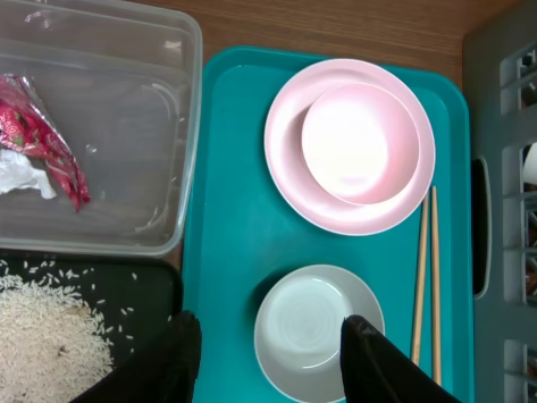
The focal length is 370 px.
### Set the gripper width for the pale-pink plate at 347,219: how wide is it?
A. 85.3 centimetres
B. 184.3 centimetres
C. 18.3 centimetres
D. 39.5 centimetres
C.

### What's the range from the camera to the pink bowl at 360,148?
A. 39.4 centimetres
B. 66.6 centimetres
A.

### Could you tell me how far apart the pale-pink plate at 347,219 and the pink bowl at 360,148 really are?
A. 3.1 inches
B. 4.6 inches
A.

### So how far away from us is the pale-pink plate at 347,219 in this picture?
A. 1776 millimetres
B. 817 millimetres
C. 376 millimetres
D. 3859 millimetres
C.

